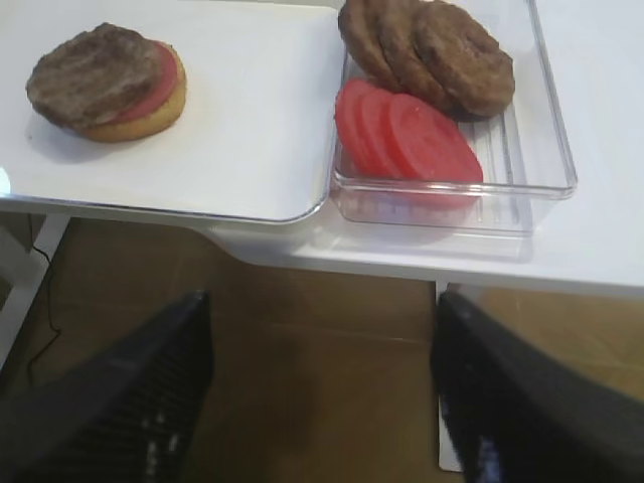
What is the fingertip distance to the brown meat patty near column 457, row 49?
Approx. 0.260 metres

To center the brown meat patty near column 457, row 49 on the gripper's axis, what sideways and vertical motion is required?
0.089 metres right / 0.057 metres up

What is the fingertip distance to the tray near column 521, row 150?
Approx. 0.272 metres

